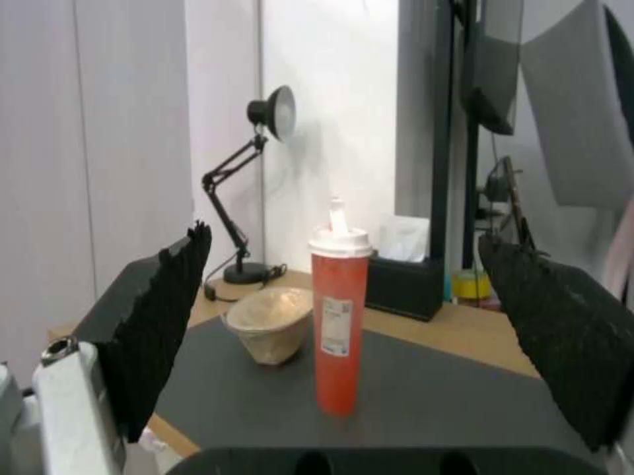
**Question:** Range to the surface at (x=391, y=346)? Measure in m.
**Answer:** 0.628 m.

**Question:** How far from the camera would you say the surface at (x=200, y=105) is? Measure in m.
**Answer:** 1.360 m.

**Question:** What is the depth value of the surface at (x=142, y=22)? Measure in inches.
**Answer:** 48.0 in.

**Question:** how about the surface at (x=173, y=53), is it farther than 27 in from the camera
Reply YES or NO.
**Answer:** YES.

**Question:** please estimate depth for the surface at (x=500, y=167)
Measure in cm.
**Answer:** 256.6 cm.

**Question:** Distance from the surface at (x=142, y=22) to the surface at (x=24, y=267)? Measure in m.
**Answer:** 0.764 m.

